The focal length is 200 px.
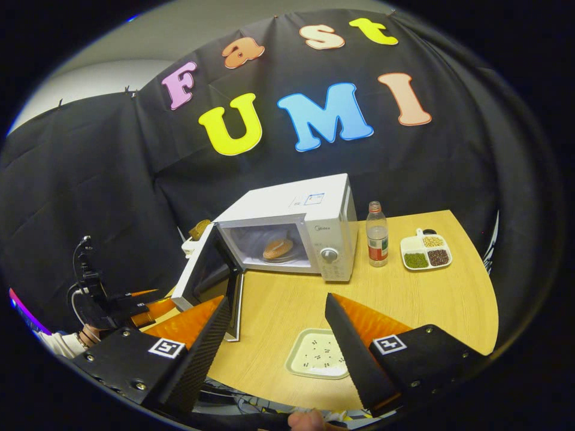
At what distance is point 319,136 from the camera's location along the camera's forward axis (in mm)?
700

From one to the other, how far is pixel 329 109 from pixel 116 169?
3.707 ft

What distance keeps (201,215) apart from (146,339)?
100.1 centimetres

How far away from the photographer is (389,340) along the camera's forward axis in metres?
0.06

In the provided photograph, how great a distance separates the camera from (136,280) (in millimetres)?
898

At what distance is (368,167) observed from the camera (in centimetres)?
69.4

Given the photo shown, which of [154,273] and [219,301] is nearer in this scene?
[219,301]

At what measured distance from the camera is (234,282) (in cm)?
56.1

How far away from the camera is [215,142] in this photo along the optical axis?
2.703 ft

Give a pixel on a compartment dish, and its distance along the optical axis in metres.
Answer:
[426, 251], 0.448 metres

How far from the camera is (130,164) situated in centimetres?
74.4

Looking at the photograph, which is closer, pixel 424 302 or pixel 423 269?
pixel 424 302

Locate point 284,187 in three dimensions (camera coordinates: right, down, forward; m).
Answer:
(-0.009, -0.113, 0.679)

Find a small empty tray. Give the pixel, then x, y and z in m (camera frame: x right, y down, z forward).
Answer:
[318, 352], at (0.074, 0.332, 0.307)

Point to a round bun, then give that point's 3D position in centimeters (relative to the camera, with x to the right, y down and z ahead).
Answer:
(277, 248), at (-3.4, 13.2, 65.8)

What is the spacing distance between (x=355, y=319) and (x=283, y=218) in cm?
38.9

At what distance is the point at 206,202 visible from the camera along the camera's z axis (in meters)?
0.96

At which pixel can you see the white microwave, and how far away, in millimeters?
(303, 209), 461 millimeters

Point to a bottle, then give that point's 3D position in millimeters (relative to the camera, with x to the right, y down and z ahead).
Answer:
[377, 235], at (230, 57, 451)

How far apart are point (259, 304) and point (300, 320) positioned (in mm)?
143

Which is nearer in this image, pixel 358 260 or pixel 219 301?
pixel 219 301

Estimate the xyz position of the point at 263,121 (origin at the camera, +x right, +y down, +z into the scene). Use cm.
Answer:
(-9.5, -46.3, 73.1)
